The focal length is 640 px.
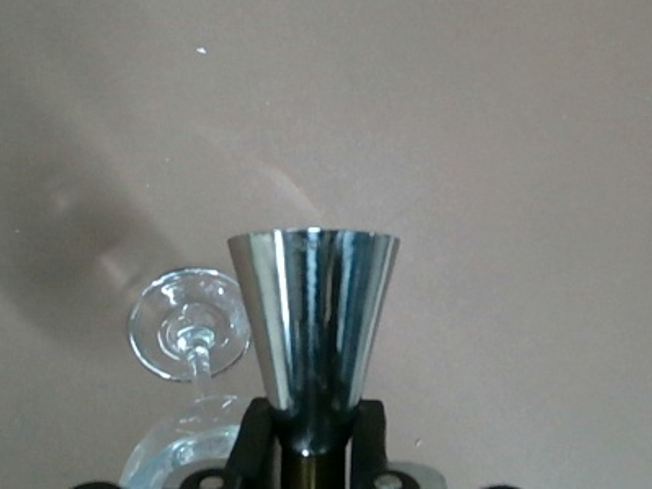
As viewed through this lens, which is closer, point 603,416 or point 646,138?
point 646,138

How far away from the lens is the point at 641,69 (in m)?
0.375

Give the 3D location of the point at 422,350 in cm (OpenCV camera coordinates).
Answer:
(6.2, 6.8, 40.9)

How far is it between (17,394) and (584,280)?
0.353 m

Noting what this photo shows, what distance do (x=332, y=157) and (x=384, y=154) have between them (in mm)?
30

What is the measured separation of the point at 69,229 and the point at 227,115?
98 mm

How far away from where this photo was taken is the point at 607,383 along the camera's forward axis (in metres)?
0.464

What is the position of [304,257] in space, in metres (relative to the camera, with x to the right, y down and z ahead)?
(-0.004, 0.003, 0.132)

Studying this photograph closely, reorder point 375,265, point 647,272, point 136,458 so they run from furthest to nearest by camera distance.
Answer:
point 647,272
point 136,458
point 375,265

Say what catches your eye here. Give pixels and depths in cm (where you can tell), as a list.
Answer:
- jigger (312,313): 13.5 cm
- glass (192,334)

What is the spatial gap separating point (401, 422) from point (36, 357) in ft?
0.746

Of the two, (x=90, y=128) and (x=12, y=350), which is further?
(x=12, y=350)

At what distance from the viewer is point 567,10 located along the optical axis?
349 mm

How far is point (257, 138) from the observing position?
1.085 ft

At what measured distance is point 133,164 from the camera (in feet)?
1.050

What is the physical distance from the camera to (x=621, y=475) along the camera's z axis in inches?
19.94

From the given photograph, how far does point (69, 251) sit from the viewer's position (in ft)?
1.074

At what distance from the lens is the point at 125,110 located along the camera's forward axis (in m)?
0.309
